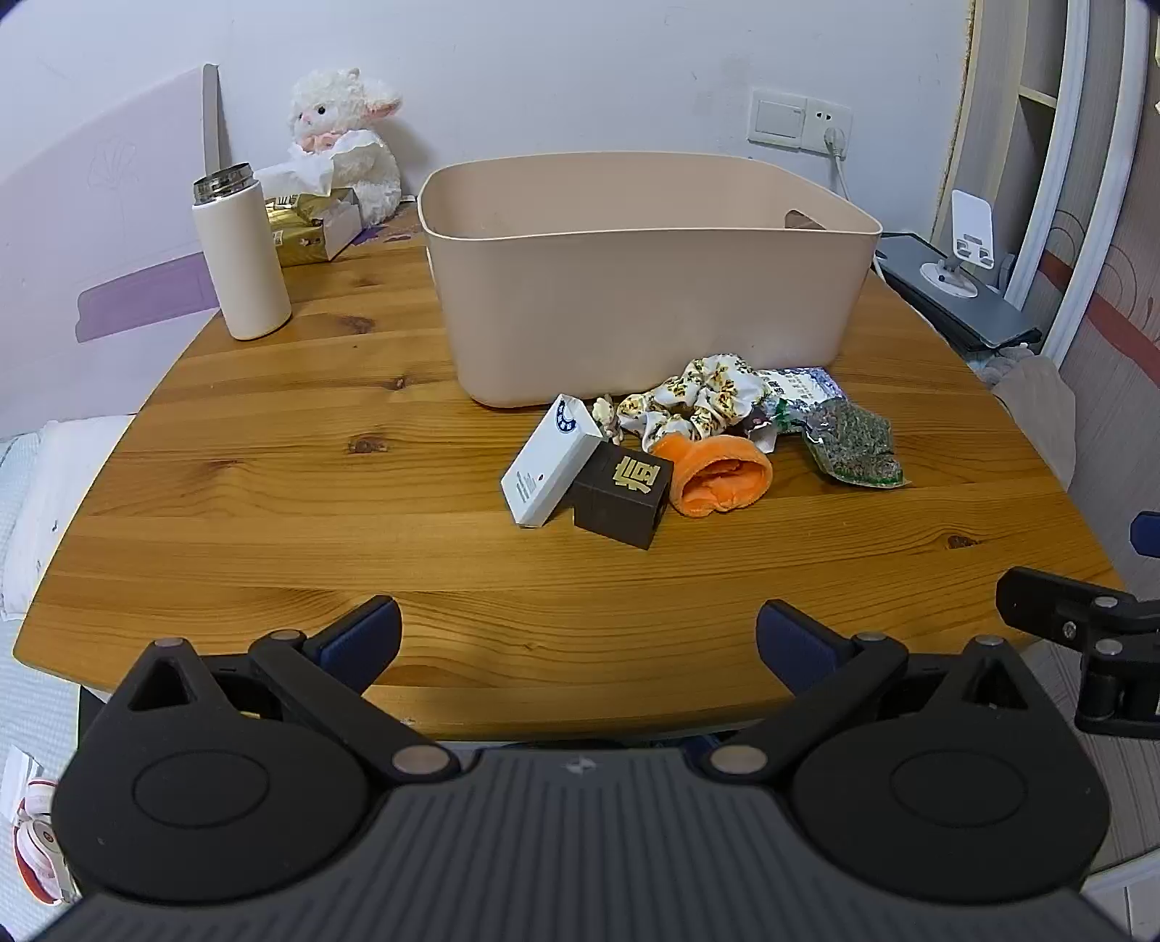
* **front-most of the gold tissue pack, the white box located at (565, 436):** the white box
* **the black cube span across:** 1.6 inches
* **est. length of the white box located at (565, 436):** 2.5 inches
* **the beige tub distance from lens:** 10.2 inches
